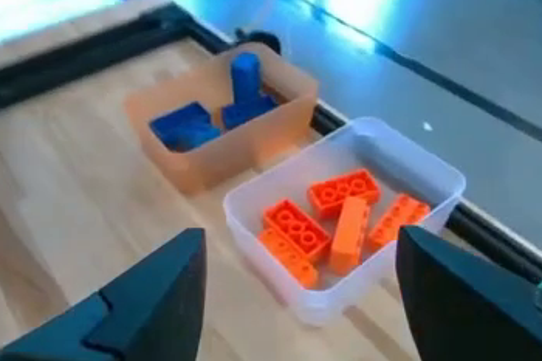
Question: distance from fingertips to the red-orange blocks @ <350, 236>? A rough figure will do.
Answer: 0.34 metres

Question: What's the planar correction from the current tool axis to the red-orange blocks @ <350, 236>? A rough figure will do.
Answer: 0.07 metres to the right / 0.16 metres down

